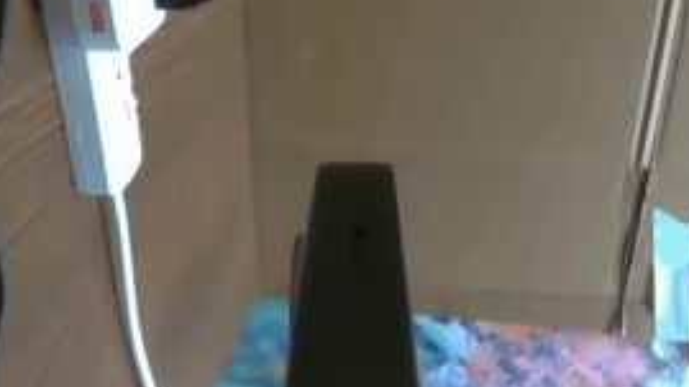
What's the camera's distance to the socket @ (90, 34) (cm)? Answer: Maybe 46.9 cm.
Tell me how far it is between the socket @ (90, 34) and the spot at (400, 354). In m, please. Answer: About 0.423 m.
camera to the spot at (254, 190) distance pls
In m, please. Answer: Somewhere near 0.981 m.
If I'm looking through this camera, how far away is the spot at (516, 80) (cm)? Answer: Depth: 88.2 cm.
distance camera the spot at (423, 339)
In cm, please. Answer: About 105.4 cm from the camera.
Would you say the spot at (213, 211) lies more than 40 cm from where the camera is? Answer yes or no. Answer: Yes
